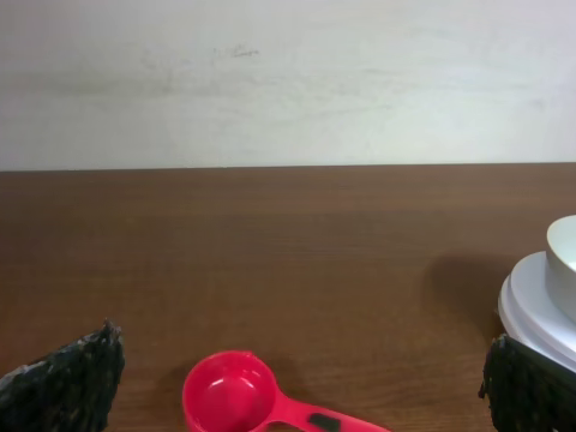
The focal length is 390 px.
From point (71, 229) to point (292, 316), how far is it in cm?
29.6

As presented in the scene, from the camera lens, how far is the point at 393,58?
0.552 meters

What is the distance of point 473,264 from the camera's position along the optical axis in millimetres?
398

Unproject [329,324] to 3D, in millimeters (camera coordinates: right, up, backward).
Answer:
(36, -93, -332)

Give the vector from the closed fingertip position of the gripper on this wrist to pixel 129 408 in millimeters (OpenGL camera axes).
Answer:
(-113, -98, -175)

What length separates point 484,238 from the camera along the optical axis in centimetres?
43.9

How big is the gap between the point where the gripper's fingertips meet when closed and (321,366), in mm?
217

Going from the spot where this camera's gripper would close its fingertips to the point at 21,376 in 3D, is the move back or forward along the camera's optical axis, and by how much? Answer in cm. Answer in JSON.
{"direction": "back", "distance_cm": 2.5}

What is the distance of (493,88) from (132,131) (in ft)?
1.811

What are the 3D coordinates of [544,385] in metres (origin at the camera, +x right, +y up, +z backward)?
(0.051, -0.034, -0.073)

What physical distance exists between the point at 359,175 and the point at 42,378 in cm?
55.0

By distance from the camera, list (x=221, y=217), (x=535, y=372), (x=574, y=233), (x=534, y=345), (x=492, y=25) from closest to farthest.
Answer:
(x=535, y=372), (x=534, y=345), (x=574, y=233), (x=221, y=217), (x=492, y=25)

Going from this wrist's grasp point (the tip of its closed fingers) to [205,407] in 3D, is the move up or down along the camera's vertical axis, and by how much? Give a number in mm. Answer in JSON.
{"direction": "down", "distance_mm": 92}

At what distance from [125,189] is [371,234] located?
0.347m

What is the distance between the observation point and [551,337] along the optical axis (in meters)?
0.267

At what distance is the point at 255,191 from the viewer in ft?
1.806

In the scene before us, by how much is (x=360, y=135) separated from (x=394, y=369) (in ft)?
1.311

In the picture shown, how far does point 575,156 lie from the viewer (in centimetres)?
62.2

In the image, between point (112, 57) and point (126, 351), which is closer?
point (126, 351)

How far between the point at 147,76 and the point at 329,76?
0.261 m

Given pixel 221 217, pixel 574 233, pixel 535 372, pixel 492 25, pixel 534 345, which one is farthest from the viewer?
pixel 492 25

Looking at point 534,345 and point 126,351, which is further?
point 126,351

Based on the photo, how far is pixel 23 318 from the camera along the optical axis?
13.62 inches

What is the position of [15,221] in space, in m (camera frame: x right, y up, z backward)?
(-0.330, -0.007, -0.488)

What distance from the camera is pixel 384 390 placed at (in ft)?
0.903

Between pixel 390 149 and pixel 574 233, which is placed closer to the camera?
pixel 574 233

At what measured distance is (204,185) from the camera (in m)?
0.567
